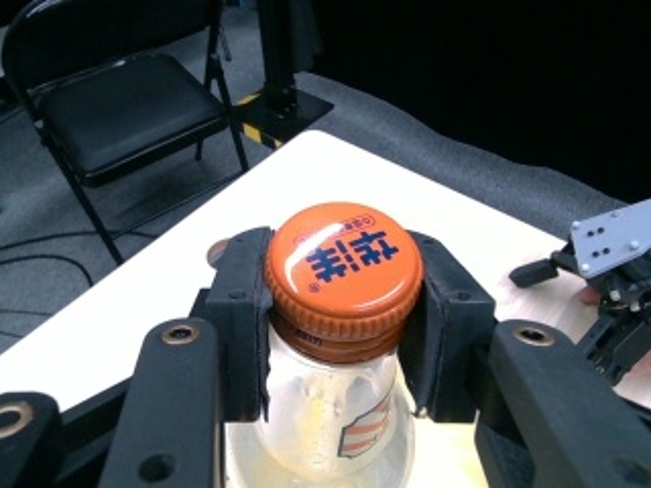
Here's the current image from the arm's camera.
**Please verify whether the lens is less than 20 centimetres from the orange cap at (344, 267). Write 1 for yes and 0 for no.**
1

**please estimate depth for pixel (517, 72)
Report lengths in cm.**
I'd say 121.8 centimetres.

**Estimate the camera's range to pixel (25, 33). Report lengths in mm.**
It's about 703 millimetres away.

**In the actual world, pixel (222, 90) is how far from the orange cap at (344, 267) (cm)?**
My estimate is 114.8 centimetres.

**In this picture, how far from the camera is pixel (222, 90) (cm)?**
112.5 centimetres, roughly.

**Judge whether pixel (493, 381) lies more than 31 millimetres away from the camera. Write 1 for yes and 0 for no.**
1

